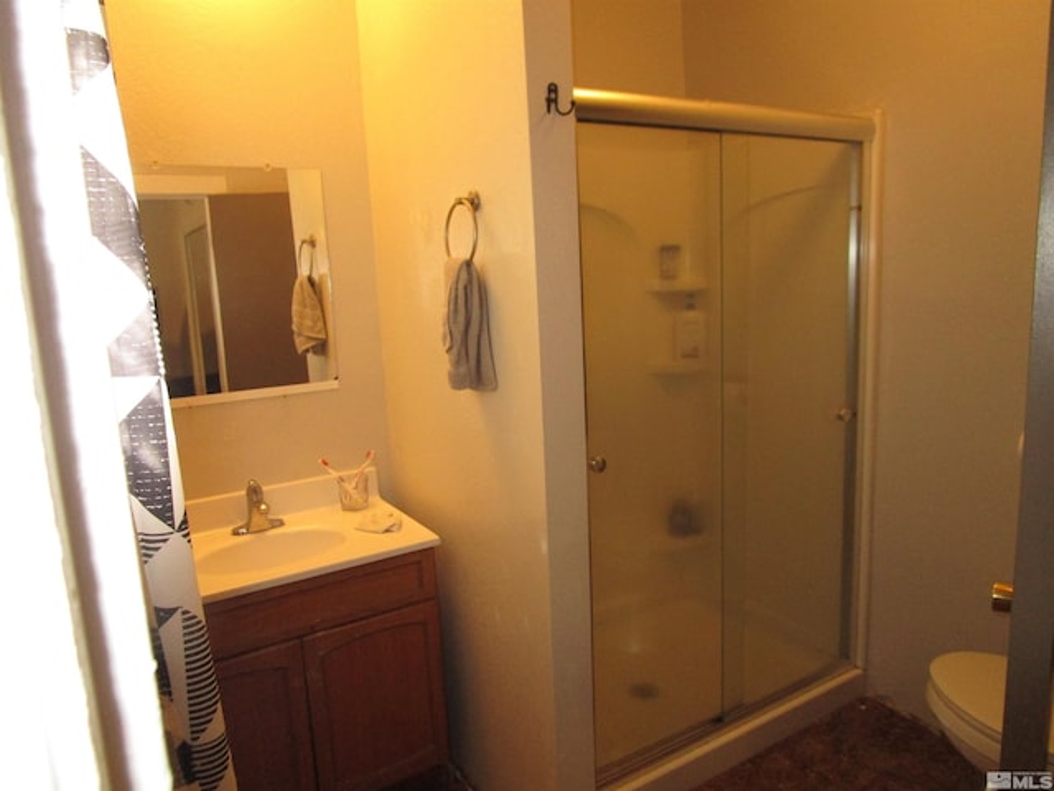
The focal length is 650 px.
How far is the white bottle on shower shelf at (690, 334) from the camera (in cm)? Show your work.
Edges: (689, 300), (689, 360)
True size ≈ 19.1 cm
Size in the image = 360 - 300 = 60 px
Distance from the camera = focal length · true size / size in the image = 650 · 19.1 / 60 = 206.9 cm
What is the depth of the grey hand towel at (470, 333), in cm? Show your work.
Edges: (461, 259), (475, 392)
True size ≈ 32.2 cm
Size in the image = √((475 - 461)² + (392 - 259)²) = 134 px
Distance from the camera = focal length · true size / size in the image = 650 · 32.2 / 134 = 156.2 cm
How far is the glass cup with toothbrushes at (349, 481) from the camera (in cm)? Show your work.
Edges: (366, 452), (366, 508)
True size ≈ 17.9 cm
Size in the image = 508 - 452 = 56 px
Distance from the camera = focal length · true size / size in the image = 650 · 17.9 / 56 = 207.8 cm
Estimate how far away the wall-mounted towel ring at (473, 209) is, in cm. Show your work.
Edges: (474, 191), (470, 260)
True size ≈ 16.8 cm
Size in the image = √((474 - 470)² + (260 - 191)²) = 69 px
Distance from the camera = focal length · true size / size in the image = 650 · 16.8 / 69 = 158.3 cm
